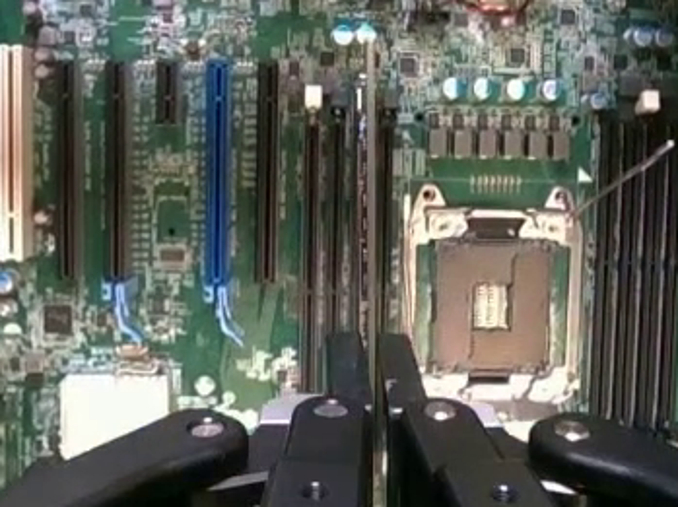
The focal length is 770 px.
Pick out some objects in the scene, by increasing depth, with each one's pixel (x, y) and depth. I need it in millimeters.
- black memory slot: [117, 74], 307 mm
- black memory slot: [70, 179], 308 mm
- black memory slot: [168, 72], 308 mm
- blue expansion slot: [218, 72], 310 mm
- black memory slot: [267, 208], 314 mm
- black memory slot: [337, 146], 316 mm
- black memory slot: [311, 342], 321 mm
- black memory slot: [381, 251], 321 mm

